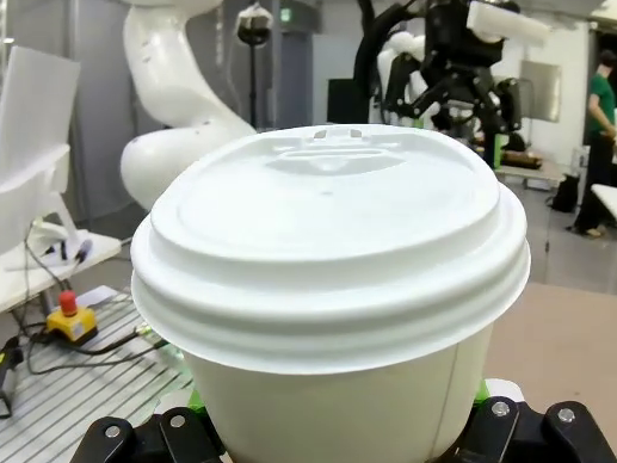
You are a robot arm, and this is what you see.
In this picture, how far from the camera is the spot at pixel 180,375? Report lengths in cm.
69.5 centimetres
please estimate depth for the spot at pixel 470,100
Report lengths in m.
0.412 metres
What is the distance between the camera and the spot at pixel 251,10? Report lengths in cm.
199.0 centimetres
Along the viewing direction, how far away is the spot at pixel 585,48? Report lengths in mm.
4999 millimetres
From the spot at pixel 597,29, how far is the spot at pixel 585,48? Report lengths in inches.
14.6 inches
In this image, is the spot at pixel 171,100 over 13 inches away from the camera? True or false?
True
